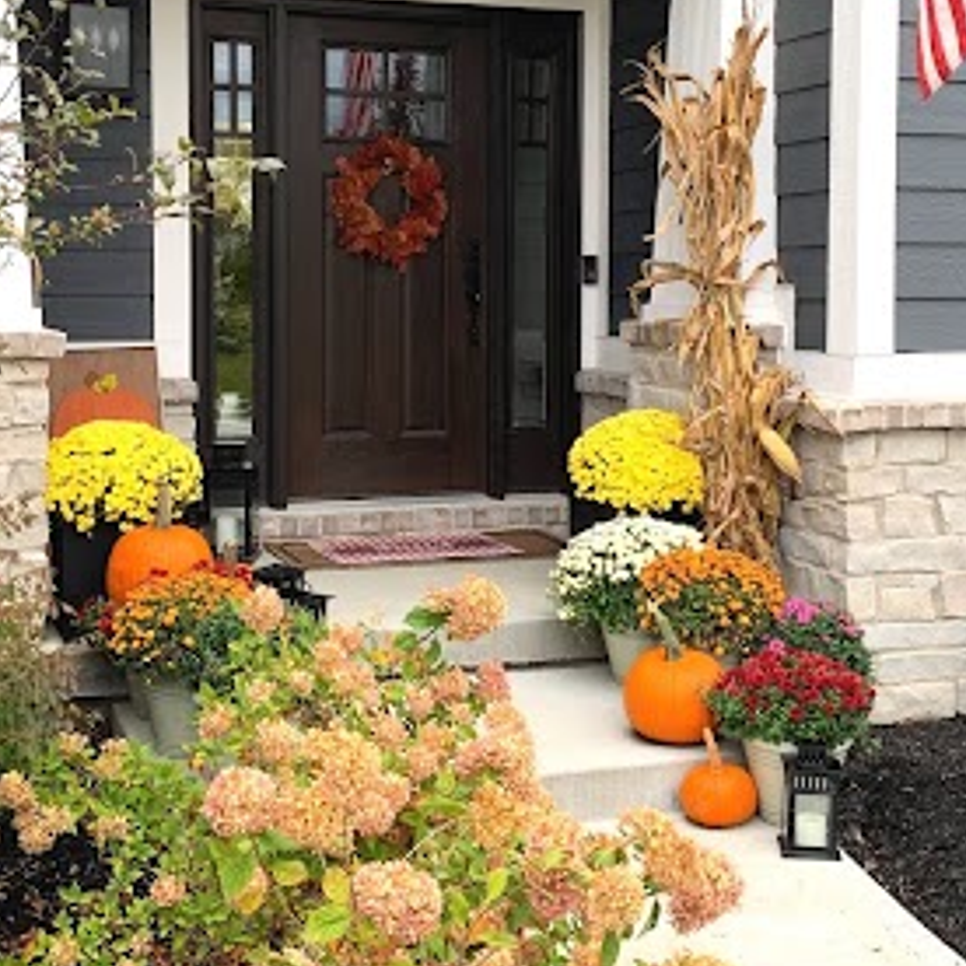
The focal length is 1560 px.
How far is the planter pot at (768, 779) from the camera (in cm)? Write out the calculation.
Edge pixels: (782, 743), (772, 828)
True size: about 21.5 cm
Apparent size = sqrt((782 - 772)^2 + (828 - 743)^2) = 86 px
Depth = focal length * true size / apparent size = 1560 * 21.5 / 86 = 390.0 cm
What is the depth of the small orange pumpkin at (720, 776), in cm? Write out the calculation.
Edge pixels: (709, 732), (709, 831)
True size: about 25.0 cm
Apparent size = 831 - 732 = 99 px
Depth = focal length * true size / apparent size = 1560 * 25.0 / 99 = 393.9 cm
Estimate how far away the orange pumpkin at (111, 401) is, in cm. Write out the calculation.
Edge pixels: (52, 415), (159, 401)
True size: about 35.9 cm
Apparent size = sqrt((159 - 52)^2 + (415 - 401)^2) = 108 px
Depth = focal length * true size / apparent size = 1560 * 35.9 / 108 = 518.6 cm
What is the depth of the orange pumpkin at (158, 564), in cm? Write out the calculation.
Edge pixels: (105, 581), (208, 542)
True size: about 31.0 cm
Apparent size = sqrt((208 - 105)^2 + (581 - 542)^2) = 110 px
Depth = focal length * true size / apparent size = 1560 * 31.0 / 110 = 439.6 cm
